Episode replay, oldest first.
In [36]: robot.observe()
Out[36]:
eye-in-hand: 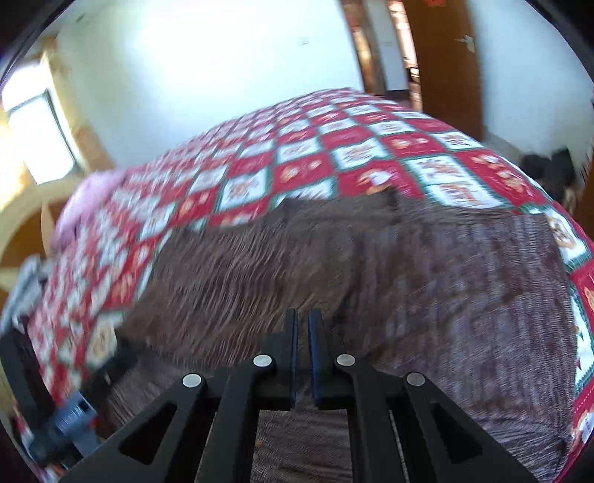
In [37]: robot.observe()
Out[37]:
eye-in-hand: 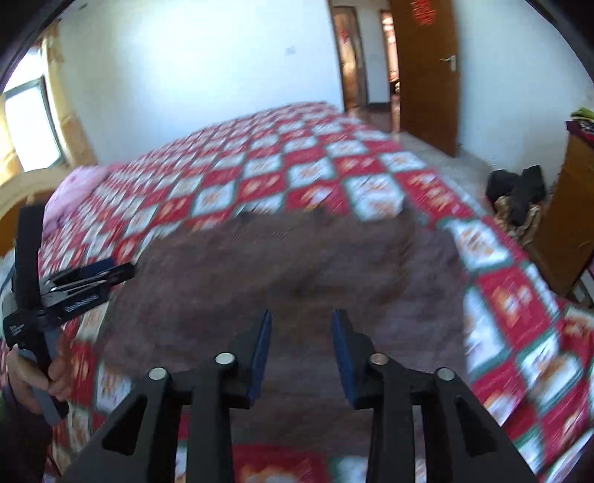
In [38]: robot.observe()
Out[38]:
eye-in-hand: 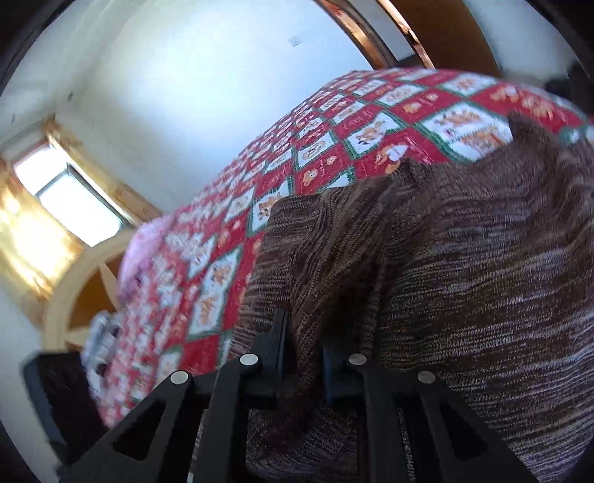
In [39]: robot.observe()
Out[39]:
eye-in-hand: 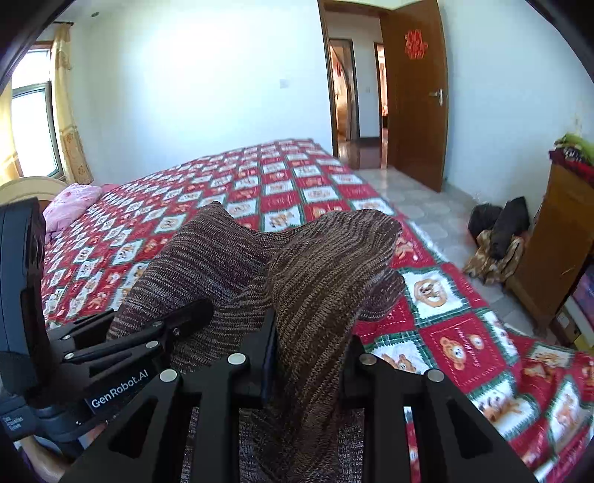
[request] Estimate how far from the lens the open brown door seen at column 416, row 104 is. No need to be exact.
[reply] 167 cm.
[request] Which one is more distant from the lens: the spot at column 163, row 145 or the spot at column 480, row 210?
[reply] The spot at column 163, row 145.
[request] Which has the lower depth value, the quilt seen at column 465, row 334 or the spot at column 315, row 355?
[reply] The spot at column 315, row 355.
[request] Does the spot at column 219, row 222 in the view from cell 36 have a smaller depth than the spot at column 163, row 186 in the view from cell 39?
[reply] Yes.
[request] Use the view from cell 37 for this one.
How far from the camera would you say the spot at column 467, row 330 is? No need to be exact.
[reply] 16 cm.
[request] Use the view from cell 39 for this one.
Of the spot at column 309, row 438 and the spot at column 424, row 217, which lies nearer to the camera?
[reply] The spot at column 309, row 438.
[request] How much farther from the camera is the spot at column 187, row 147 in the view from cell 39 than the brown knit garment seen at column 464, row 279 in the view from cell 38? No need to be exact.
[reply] 170 cm.
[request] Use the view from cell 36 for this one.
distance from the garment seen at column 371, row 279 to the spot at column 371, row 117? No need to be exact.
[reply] 46 cm.
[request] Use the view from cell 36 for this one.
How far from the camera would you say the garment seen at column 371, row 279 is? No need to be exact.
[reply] 16 cm.
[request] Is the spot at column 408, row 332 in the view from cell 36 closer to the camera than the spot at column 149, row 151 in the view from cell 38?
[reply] Yes.
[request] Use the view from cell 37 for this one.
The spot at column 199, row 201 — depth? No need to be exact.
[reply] 42 cm.
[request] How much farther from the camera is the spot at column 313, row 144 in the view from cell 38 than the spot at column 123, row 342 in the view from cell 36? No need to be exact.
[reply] 23 cm.
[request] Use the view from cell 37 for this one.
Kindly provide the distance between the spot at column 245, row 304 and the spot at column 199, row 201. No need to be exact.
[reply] 30 cm.
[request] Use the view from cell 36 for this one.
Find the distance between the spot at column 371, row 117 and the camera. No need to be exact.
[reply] 44 cm.
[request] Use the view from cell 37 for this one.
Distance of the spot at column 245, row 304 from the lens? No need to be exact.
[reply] 22 cm.
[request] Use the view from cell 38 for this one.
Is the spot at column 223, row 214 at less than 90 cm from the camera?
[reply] Yes.
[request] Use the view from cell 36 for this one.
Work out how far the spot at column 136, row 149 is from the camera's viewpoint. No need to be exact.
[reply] 157 cm.
